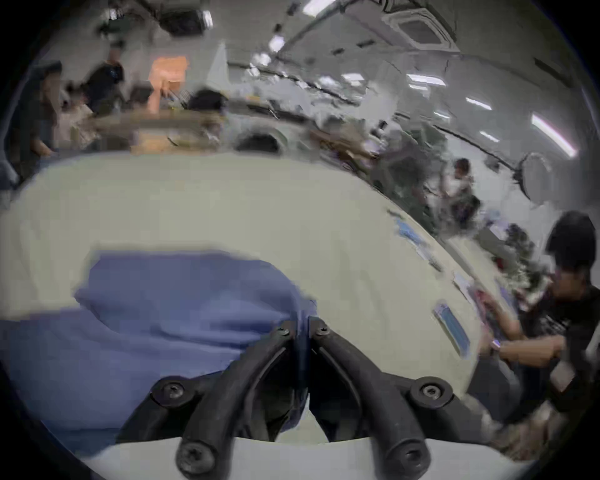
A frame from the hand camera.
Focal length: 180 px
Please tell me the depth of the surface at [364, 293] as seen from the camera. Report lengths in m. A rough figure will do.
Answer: 0.26 metres
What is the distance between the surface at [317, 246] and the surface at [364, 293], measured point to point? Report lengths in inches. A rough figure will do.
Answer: 4 inches
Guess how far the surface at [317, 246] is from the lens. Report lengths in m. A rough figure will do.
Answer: 0.28 metres
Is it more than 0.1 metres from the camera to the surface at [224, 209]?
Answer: Yep
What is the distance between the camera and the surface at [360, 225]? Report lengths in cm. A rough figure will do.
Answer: 43 centimetres
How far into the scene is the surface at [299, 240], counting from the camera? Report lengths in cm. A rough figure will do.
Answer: 27 centimetres
